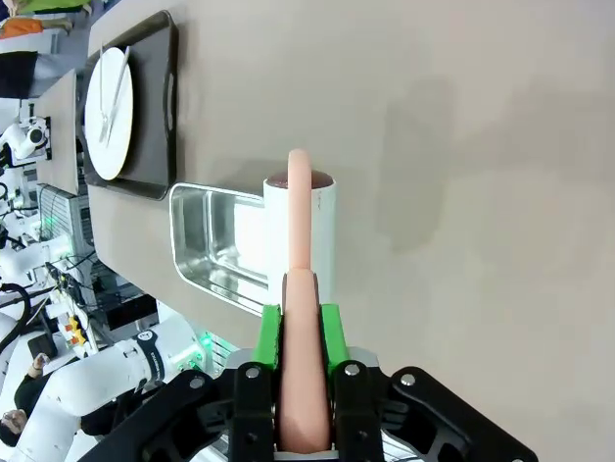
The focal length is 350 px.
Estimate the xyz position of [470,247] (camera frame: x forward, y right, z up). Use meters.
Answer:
(0.272, 0.134, -0.013)

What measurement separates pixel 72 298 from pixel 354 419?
206.6 centimetres

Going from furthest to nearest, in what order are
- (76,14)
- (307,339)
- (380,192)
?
(76,14) → (380,192) → (307,339)

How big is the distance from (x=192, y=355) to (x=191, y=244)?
460 mm

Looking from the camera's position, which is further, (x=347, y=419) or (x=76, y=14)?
(x=76, y=14)

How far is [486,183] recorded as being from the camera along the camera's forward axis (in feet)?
0.83

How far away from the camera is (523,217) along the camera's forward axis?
9.48 inches

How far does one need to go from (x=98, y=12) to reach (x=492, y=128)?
376.9 centimetres

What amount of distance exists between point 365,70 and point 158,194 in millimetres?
359

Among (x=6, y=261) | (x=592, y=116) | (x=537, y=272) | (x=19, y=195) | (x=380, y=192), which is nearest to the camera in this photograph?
(x=592, y=116)

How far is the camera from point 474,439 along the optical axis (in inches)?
2.91

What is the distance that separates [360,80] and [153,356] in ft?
2.37

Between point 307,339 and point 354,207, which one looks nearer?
point 307,339

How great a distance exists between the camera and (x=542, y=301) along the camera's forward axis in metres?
0.24

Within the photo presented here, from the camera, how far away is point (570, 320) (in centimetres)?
22.7

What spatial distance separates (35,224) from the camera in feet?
6.42

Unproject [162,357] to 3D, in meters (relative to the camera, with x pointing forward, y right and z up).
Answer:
(0.740, -0.336, -0.290)

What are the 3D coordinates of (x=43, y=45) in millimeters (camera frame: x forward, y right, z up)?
(3206, -3390, 2389)

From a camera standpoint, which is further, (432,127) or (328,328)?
(432,127)

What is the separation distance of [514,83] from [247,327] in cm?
41.8

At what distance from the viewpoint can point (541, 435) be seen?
0.817 ft

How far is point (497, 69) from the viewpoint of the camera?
8.95 inches

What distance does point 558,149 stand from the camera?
21.3 cm
